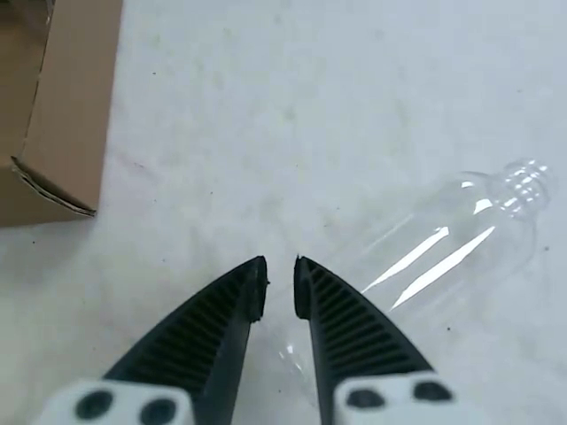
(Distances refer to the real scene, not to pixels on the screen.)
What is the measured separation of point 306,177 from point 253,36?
0.088 m

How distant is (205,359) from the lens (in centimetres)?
8.9

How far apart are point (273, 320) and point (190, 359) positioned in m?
0.074

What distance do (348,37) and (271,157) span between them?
0.079 m

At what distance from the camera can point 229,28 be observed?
8.55 inches

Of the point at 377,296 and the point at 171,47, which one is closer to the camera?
the point at 377,296

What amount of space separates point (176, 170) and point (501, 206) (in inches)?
5.73

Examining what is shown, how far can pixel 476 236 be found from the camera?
0.167 metres

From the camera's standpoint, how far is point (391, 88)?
196 mm

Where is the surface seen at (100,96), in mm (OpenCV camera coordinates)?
(-92, -56, 193)

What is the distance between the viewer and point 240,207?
0.587 feet

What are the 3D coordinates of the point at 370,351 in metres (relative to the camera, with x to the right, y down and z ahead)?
(0.018, 0.032, 0.092)

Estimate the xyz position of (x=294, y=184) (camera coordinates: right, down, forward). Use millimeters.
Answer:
(2, -13, 181)

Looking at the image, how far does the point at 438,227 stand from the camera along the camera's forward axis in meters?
0.169

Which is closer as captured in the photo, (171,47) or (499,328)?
(499,328)

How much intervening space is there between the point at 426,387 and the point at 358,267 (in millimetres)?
88

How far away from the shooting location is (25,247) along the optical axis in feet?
0.599

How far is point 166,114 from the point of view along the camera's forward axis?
199 millimetres

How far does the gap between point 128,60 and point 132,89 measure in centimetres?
1.9

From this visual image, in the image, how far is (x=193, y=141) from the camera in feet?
0.633
